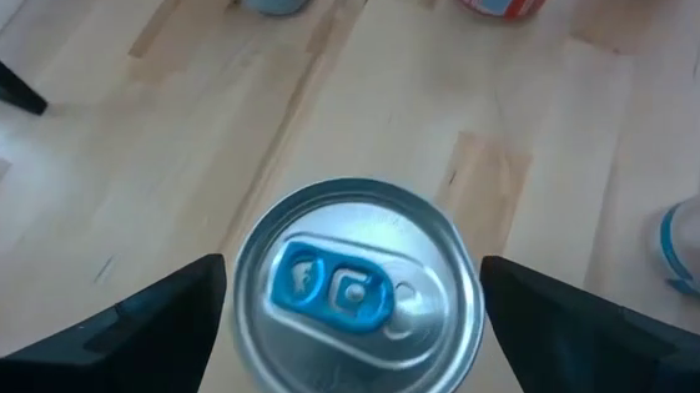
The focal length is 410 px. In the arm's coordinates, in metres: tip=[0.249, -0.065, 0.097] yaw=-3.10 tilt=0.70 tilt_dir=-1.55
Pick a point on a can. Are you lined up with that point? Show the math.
Can: at (350, 301)
Spot straight below the gripper: (354, 272)
Gap right in the image ≈ -0.003 m
Gap up in the image ≈ -0.010 m
Image right, in the arm's axes = (cos(yaw), sin(yaw)) = (cos(-3.10), sin(-3.10)) = (-0.999, -0.042)
Image up, in the arm's axes = (-sin(yaw), cos(yaw)) = (0.042, -0.999)
Move = gap right * image right + gap up * image up = -0.003 * (-0.999, -0.042) + (-0.010) * (0.042, -0.999) = (0.003, 0.010) m
New position = tip + move = (0.249, -0.065) + (0.003, 0.010) = (0.252, -0.055) m
Distance to move = sqrt(0.003^2 + 0.010^2) = 0.010 m
Lined up (within 0.02 m)? 0.010 < 0.02, so yes
